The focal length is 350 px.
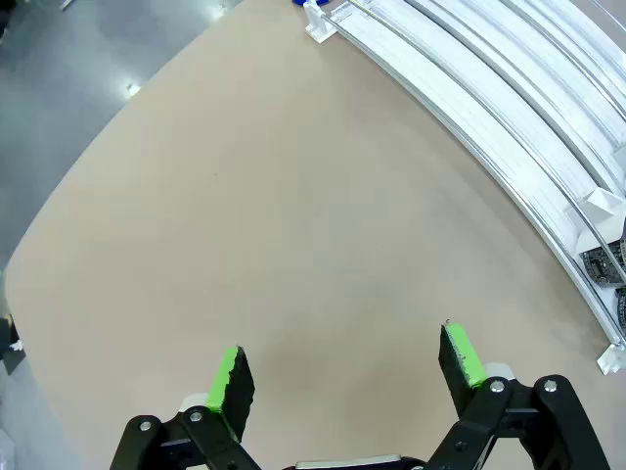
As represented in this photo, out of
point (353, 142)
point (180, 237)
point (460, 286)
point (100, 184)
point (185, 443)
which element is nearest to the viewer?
point (185, 443)

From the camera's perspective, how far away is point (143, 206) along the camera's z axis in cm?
28.9

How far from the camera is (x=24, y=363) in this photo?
0.312 meters

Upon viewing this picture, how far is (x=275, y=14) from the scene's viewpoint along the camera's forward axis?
0.281m

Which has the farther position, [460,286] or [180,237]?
[180,237]

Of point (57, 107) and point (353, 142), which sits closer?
point (353, 142)

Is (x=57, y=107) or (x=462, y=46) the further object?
(x=57, y=107)

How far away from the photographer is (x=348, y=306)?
24.9 centimetres

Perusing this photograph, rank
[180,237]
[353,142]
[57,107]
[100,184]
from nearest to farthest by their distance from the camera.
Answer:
[353,142] → [180,237] → [100,184] → [57,107]

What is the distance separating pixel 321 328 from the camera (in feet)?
0.824

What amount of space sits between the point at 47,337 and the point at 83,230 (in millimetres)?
135

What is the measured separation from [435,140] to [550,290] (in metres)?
0.141

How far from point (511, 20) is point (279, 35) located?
0.213 meters

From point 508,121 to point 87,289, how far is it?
40.3 centimetres

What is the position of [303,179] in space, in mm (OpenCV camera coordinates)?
(-12, -55, 262)

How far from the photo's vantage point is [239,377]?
0.131m

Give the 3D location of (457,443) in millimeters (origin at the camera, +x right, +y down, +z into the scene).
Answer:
(36, 50, 79)

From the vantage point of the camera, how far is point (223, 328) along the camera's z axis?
0.870 ft

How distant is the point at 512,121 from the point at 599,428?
0.860 feet

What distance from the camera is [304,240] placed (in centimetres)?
25.8

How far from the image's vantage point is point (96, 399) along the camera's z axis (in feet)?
0.940

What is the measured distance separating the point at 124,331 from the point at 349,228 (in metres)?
0.221

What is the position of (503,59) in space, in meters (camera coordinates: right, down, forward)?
(0.152, -0.160, 0.235)
